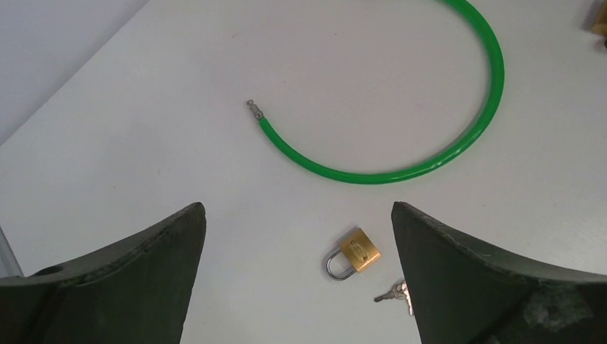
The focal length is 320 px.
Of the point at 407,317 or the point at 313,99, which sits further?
the point at 313,99

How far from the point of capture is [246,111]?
418mm

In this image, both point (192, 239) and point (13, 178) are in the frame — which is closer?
point (192, 239)

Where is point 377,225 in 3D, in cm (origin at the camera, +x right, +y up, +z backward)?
(8.1, -5.8, -34.5)

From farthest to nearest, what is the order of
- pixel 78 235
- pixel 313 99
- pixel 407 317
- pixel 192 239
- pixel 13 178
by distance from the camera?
1. pixel 13 178
2. pixel 78 235
3. pixel 313 99
4. pixel 407 317
5. pixel 192 239

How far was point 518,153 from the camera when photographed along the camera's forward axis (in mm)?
329

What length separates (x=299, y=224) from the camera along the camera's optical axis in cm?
36.5

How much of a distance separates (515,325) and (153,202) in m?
0.429

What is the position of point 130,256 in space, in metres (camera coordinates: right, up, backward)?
(-0.047, -0.023, -0.085)

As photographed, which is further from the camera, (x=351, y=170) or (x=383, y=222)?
(x=351, y=170)

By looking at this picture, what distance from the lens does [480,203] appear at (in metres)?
0.327

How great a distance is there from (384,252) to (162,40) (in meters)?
0.443

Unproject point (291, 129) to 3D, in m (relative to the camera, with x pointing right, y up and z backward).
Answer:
(-0.016, 0.054, -0.397)

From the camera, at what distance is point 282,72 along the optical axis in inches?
16.51

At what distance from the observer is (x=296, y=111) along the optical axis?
15.78 inches

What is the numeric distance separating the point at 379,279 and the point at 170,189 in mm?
284

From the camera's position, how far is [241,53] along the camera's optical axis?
1.451 ft

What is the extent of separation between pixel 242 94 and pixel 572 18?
0.395 m

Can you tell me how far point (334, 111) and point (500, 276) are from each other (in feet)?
1.097

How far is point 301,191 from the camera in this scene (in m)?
0.374

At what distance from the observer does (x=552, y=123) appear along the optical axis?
1.079 ft

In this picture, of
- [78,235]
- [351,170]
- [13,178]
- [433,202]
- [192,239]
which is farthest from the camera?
[13,178]

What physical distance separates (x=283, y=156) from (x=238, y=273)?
5.84 inches
